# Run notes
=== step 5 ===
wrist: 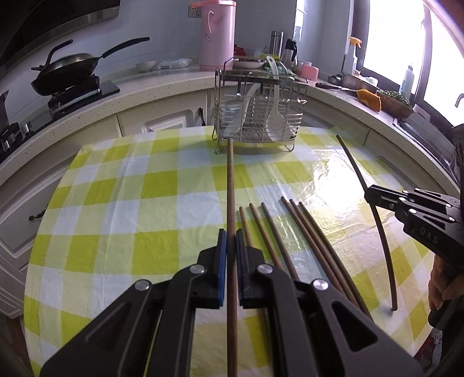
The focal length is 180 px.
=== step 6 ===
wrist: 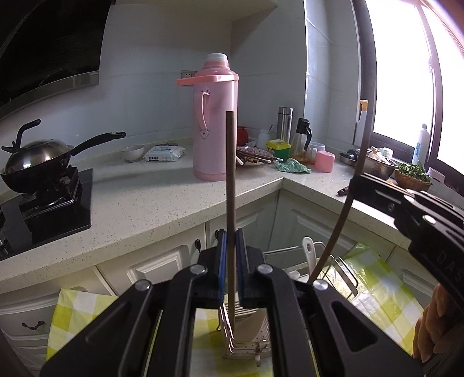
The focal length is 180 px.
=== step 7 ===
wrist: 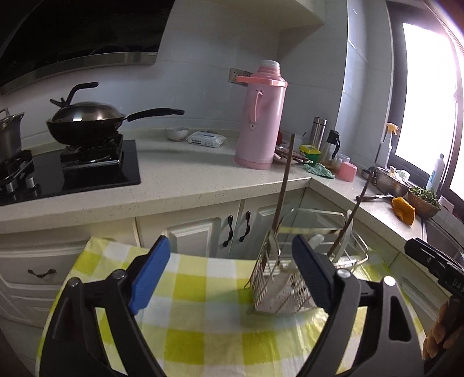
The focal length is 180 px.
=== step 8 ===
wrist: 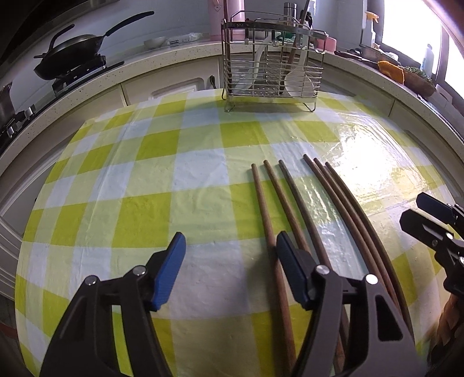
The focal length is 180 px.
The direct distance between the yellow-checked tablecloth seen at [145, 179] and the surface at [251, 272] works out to 0.14 metres.
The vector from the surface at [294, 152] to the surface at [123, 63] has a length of 0.49 metres.
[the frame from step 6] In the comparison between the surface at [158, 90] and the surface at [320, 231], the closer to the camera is the surface at [320, 231].
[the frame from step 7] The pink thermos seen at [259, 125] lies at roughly 0.52 metres from the camera.
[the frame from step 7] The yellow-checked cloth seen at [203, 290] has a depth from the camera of 0.28 metres.
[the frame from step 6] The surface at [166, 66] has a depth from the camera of 0.68 metres.
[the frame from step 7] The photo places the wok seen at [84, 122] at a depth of 0.33 metres.
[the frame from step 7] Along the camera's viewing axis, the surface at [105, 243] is 0.32 metres out.
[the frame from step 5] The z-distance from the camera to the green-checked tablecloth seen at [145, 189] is 0.25 metres.
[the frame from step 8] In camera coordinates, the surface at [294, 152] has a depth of 0.20 metres.
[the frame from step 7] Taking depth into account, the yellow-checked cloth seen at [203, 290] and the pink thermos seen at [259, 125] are 0.47 metres apart.
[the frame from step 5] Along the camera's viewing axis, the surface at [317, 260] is 0.19 metres out.
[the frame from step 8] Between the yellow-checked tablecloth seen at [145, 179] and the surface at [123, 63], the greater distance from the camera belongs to the surface at [123, 63].
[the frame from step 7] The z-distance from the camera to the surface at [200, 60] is 0.74 metres.
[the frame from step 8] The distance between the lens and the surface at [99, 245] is 0.13 metres.
